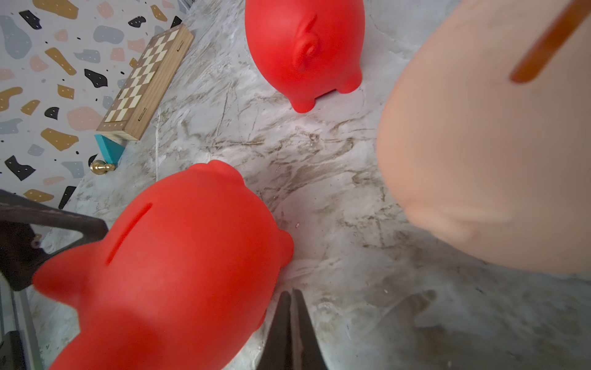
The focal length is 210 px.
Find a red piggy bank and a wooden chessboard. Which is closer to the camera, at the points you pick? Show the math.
Red piggy bank: at (304, 36), depth ≈ 14.0 cm
Wooden chessboard: at (132, 109), depth ≈ 36.4 cm
Compare the depths: 14.0 < 36.4
Closer: red piggy bank
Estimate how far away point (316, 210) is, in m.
0.17
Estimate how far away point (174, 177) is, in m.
0.12
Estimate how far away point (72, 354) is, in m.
0.07
